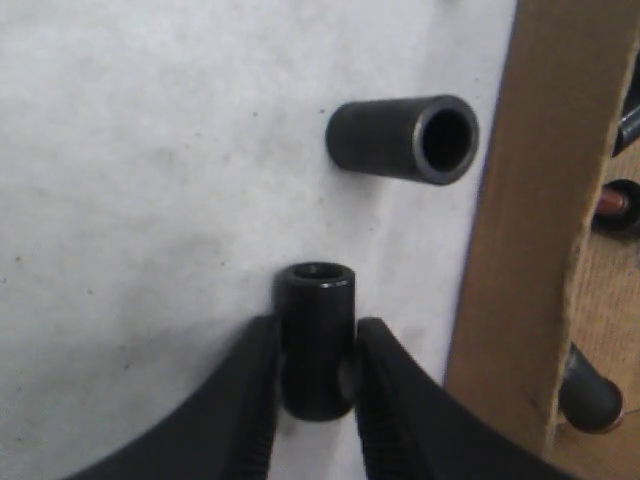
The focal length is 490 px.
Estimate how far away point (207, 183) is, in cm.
10.5
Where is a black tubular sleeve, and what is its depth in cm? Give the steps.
Location: (317, 298)
Endpoints: (314, 262), (314, 421)
Size in the image = 421 - 262 = 159 px
Real size ≈ 3.6 cm
Depth = focal length × real size / size in the image = 490 × 3.6 / 159 = 11.1 cm
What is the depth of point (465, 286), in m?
0.145
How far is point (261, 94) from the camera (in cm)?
10.7
